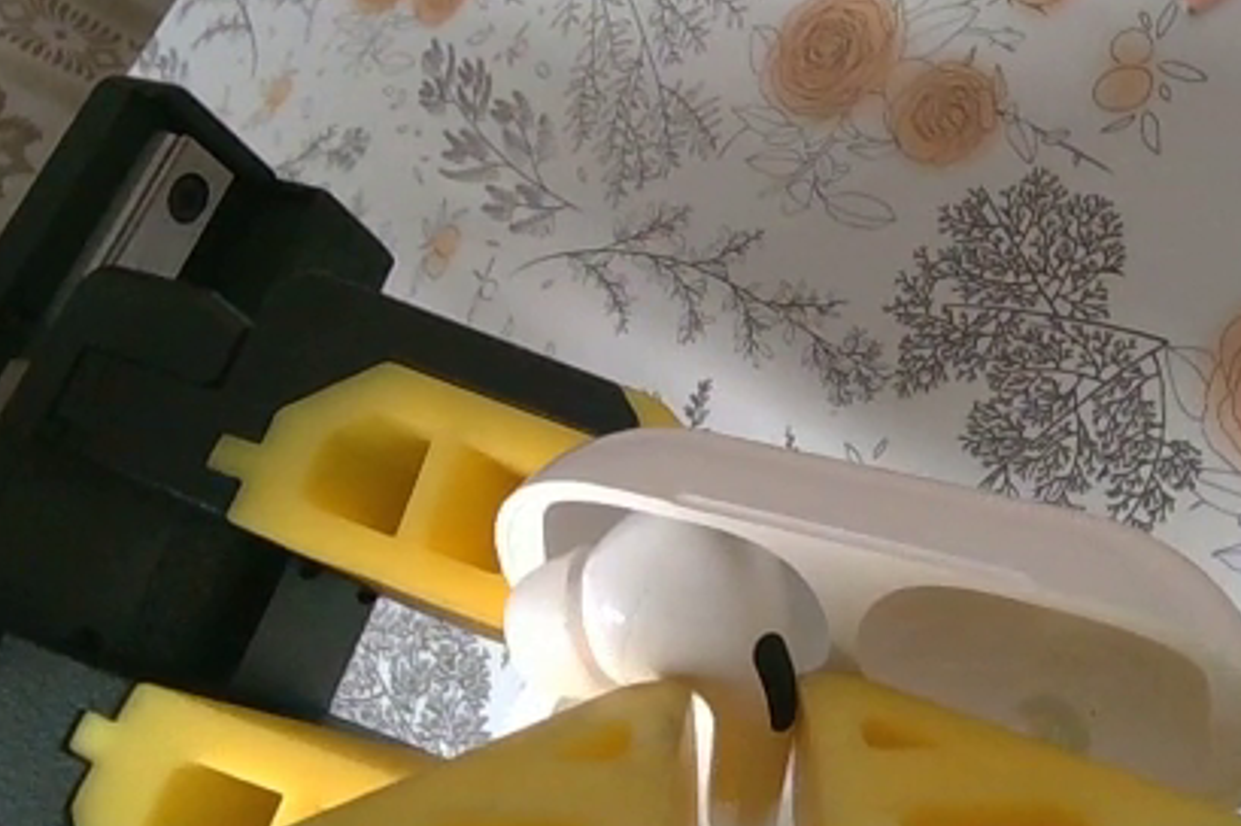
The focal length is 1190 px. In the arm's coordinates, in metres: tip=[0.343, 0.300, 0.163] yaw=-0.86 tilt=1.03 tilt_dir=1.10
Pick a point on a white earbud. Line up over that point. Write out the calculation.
White earbud: pixel (662, 617)
Where the gripper would land: (746, 733)
Gap right in the image ≈ -0.001 m
Gap up in the image ≈ 0.008 m
Image right, in the arm's axes = (cos(yaw), sin(yaw)) = (cos(-0.86), sin(-0.86)) = (0.652, -0.758)
Image up, in the arm's axes = (-sin(yaw), cos(yaw)) = (0.758, 0.652)
Move = gap right × image right + gap up × image up = -0.001 × (0.652, -0.758) + 0.008 × (0.758, 0.652) = (0.005, 0.006) m
Target = tip + move = (0.343, 0.300) + (0.005, 0.006) = (0.348, 0.306) m
Length of the move = √(0.005² + 0.006²) = 0.008 m
Lined up to begin with (within 0.02 m)? 0.008 < 0.02, so yes
